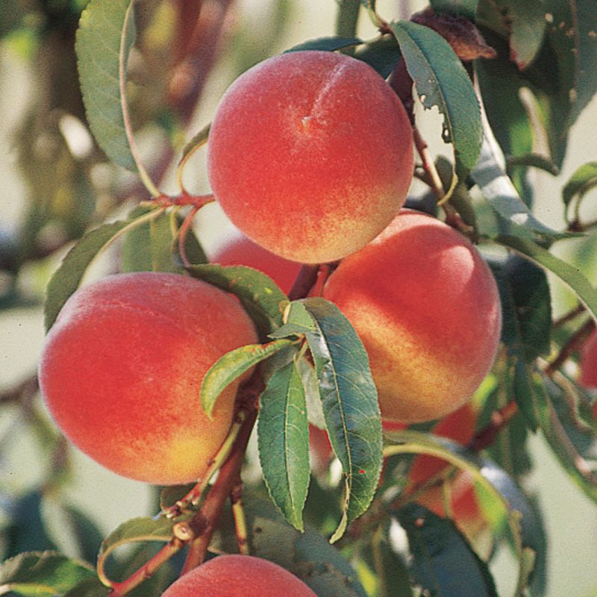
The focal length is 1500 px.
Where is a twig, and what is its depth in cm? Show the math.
Position in the image: (239, 518)
Endpoints: (239, 477), (244, 554)
Size in pixels = √((244 − 239)² + (554 − 477)²) = 77 px
Actual size ≈ 2.8 cm
Depth = focal length × actual size / size in pixels = 1500 × 2.8 / 77 = 54.5 cm
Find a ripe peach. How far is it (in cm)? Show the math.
Position in the image: (142, 372)
Endpoints: (127, 475), (157, 274)
Size in pixels = √((157 − 127)² + (475 − 274)²) = 203 px
Actual size ≈ 7.2 cm
Depth = focal length × actual size / size in pixels = 1500 × 7.2 / 203 = 53.2 cm
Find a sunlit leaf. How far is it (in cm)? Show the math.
Position in the image: (348, 405)
Endpoints: (325, 300), (363, 510)
Size in pixels = √((363 − 325)² + (510 − 300)²) = 213 px
Actual size ≈ 6.7 cm
Depth = focal length × actual size / size in pixels = 1500 × 6.7 / 213 = 47.2 cm
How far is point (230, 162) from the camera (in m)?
0.522
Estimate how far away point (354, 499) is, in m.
0.469
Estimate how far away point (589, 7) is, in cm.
61.4
